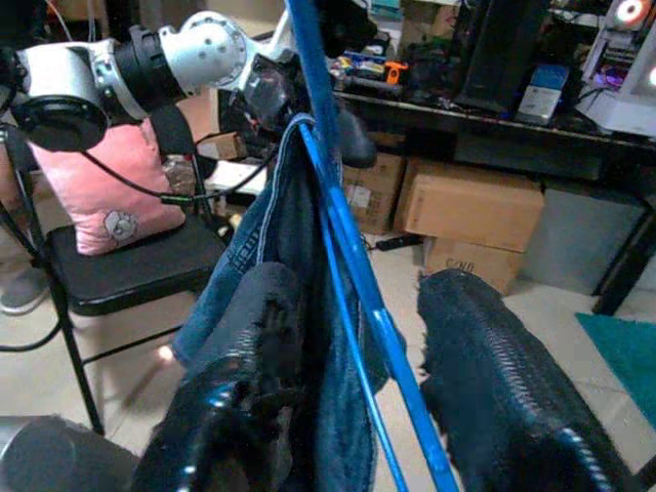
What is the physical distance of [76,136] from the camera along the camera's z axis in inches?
12.94

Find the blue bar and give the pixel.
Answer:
[350,246]

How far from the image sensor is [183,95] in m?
0.35

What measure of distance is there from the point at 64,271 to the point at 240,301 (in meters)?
1.03

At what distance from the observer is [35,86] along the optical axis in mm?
300

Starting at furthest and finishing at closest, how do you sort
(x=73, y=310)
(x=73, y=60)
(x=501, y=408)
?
(x=73, y=310)
(x=73, y=60)
(x=501, y=408)

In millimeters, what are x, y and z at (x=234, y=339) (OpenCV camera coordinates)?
(-15, 17, 69)

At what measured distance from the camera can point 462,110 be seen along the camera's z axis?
1.26m

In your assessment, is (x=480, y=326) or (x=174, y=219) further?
(x=174, y=219)

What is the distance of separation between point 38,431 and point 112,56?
0.980 ft

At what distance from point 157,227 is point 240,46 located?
2.554 ft

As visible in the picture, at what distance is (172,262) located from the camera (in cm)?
96.8

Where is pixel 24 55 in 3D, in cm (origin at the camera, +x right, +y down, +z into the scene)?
(-22.2, -13.4, 30.3)

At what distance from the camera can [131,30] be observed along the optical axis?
1.075 feet

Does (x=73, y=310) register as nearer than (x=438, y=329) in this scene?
No

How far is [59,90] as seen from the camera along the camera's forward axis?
30.3cm

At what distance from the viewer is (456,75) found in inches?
48.31

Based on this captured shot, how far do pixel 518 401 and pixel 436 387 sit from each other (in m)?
0.02
